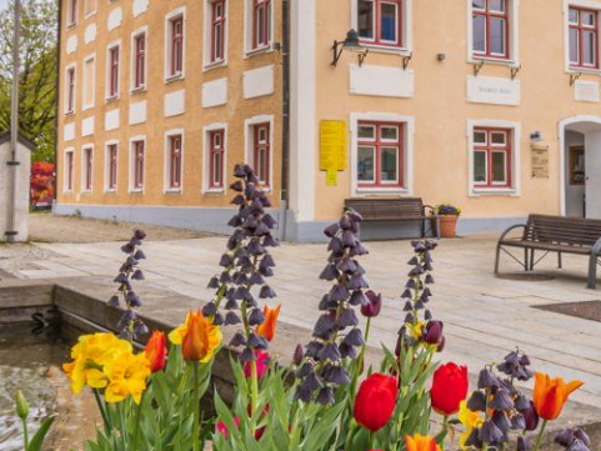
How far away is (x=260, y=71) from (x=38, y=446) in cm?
1688

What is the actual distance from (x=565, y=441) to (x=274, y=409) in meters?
0.92

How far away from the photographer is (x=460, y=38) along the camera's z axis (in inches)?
749

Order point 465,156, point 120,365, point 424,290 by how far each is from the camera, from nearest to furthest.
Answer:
1. point 120,365
2. point 424,290
3. point 465,156

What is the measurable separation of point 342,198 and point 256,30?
4160 mm

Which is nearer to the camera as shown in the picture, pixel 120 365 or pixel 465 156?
pixel 120 365

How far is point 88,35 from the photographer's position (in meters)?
29.4

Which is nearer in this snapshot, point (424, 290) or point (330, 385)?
point (330, 385)

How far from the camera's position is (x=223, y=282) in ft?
7.98

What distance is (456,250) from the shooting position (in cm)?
1525

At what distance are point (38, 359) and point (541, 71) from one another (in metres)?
16.1

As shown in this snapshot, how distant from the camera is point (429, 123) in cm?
1867

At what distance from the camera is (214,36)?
2085 centimetres

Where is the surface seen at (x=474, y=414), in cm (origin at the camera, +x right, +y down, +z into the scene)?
(36, 38, 184)

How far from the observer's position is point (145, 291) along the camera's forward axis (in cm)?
682

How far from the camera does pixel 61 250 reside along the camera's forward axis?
46.5 feet

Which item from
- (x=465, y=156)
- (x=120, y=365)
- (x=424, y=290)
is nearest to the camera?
(x=120, y=365)

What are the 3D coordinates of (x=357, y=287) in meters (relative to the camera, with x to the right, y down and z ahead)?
(0.14, 0.14, 2.11)

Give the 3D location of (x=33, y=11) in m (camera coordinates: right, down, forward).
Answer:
(-12.06, -9.81, 41.29)

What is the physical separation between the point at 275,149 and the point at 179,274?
743 cm

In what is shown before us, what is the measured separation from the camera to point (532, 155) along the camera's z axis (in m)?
20.0

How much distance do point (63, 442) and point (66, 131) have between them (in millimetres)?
28995
